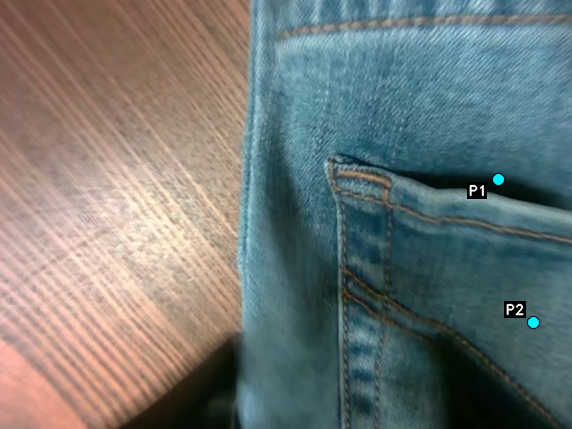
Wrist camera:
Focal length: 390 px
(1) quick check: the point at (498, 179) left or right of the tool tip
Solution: Right.
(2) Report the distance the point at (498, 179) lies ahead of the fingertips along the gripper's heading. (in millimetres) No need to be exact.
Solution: Approx. 38mm.
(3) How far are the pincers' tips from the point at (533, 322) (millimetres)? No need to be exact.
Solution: Approx. 66mm.
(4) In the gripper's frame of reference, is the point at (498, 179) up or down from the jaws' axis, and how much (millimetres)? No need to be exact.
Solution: Up: 31mm.
